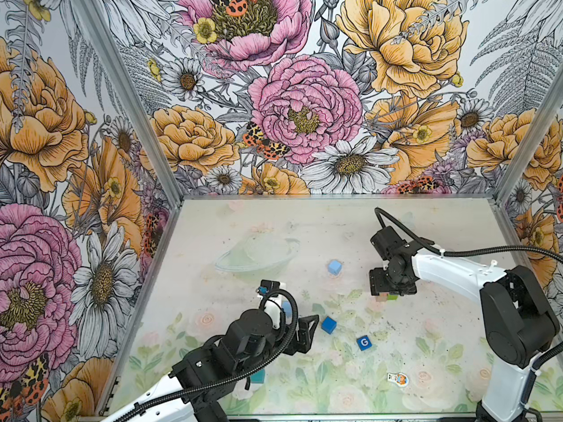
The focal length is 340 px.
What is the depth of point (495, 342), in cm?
53.4
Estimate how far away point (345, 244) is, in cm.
111.9
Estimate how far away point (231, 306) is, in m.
0.973
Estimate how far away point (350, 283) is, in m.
1.016
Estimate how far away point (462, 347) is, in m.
0.887
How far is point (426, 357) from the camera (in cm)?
87.4
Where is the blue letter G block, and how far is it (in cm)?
(364, 342), 88.0 cm
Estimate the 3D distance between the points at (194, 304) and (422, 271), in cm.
65.5
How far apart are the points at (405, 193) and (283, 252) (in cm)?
52.3
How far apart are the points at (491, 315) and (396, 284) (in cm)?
31.1
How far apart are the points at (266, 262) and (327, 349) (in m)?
0.333
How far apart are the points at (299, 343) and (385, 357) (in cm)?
30.2
